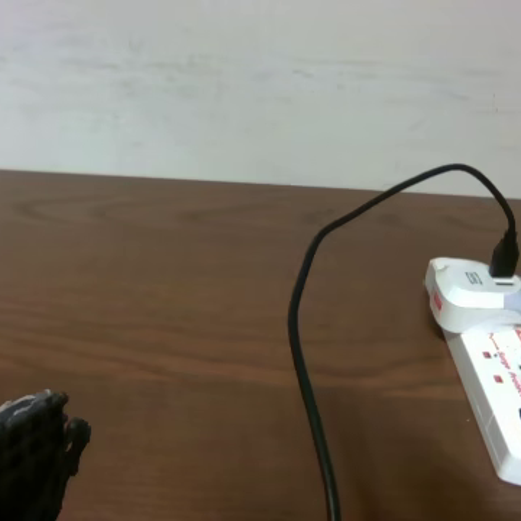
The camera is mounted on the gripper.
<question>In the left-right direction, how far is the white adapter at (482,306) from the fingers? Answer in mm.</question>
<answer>144 millimetres to the right</answer>
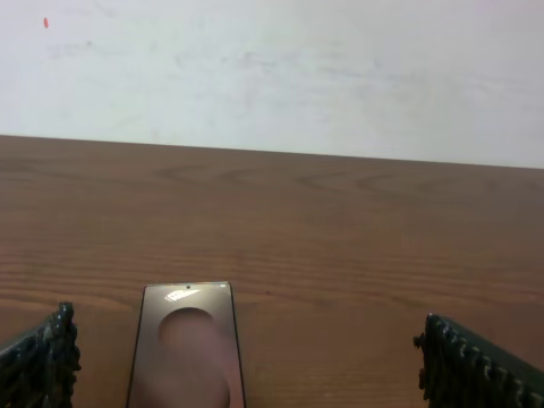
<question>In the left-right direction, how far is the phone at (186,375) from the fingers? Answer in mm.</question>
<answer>51 millimetres to the left</answer>
